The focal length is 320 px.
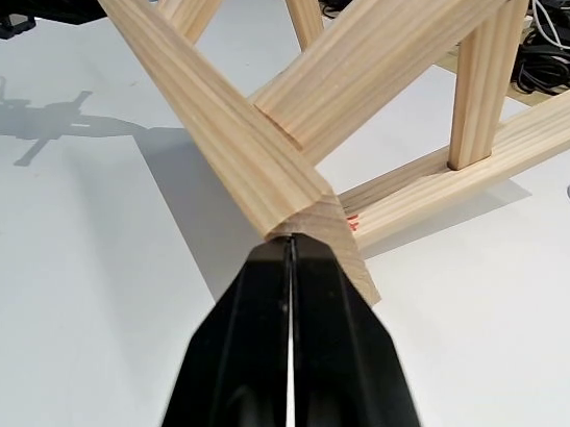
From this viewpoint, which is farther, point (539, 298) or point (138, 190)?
point (138, 190)

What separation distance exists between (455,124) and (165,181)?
22.5 cm

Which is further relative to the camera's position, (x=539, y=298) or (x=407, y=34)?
(x=539, y=298)

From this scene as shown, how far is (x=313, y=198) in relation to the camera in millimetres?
106

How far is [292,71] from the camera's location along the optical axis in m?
0.13

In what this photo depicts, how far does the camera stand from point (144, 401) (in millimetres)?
161

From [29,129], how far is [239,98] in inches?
11.94

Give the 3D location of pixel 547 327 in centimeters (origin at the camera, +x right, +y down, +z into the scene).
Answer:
(16.8, 7.3, 19.7)

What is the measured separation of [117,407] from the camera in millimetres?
159

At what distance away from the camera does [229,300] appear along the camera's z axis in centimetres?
7.2

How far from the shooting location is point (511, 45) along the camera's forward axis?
13.8 centimetres

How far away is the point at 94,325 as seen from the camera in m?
0.19

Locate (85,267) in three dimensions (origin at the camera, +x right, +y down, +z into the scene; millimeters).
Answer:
(-134, 36, 215)

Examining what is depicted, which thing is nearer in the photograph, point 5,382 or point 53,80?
point 5,382

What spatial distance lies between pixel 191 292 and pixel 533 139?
0.25 metres

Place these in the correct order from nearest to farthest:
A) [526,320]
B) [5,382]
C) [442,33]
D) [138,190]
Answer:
[442,33], [5,382], [526,320], [138,190]

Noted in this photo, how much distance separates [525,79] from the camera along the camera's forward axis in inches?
17.77

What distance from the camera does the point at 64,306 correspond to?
0.20m

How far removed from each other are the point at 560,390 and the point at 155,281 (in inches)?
9.80

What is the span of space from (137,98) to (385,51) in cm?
34.0

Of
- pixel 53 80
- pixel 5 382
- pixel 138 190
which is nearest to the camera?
pixel 5 382

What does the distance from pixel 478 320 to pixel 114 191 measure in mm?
289

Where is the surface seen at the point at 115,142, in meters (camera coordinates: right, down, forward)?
(-0.165, -0.069, 0.314)
